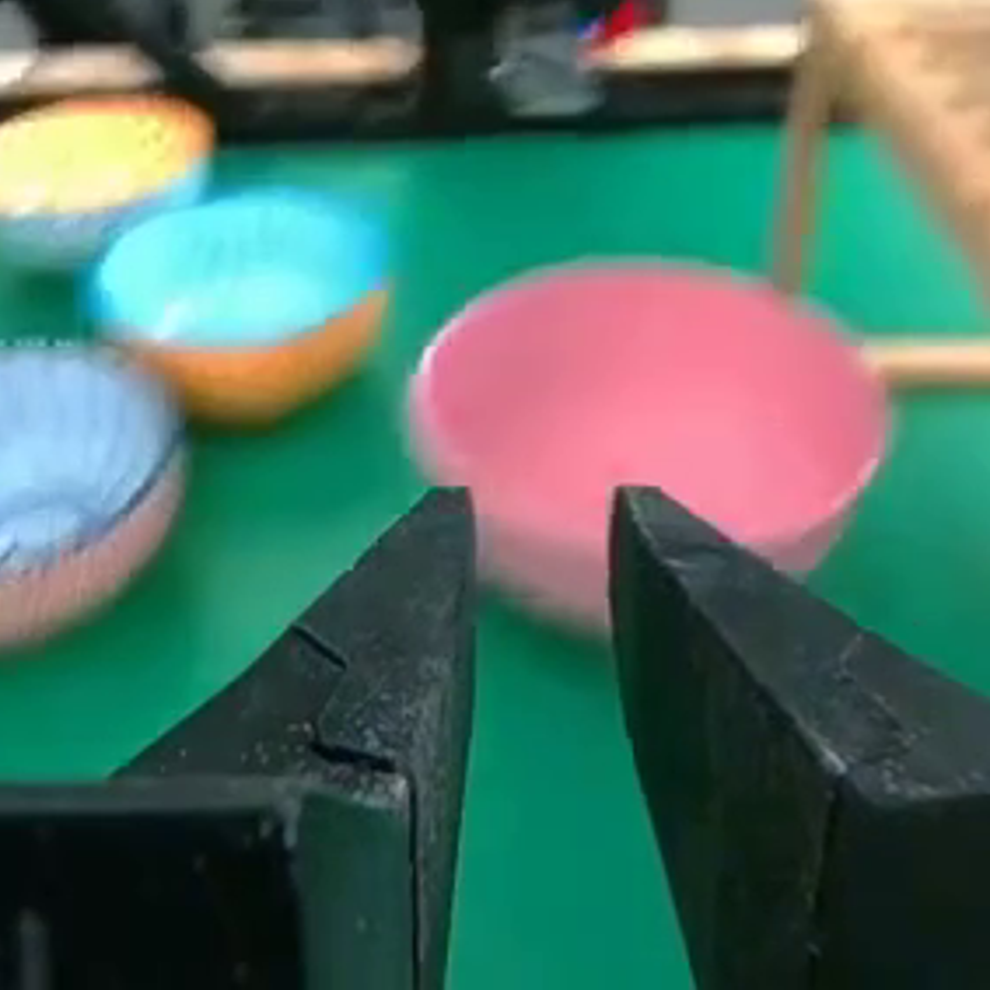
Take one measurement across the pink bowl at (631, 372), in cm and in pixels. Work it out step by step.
Real span: about 14.4 cm
Edges: (447, 482), (870, 370)
Apparent span = sqrt((870 - 447)^2 + (482 - 370)^2) = 438 px
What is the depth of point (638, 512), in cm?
10.1
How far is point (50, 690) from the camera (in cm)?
36.2
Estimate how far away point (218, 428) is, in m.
0.472
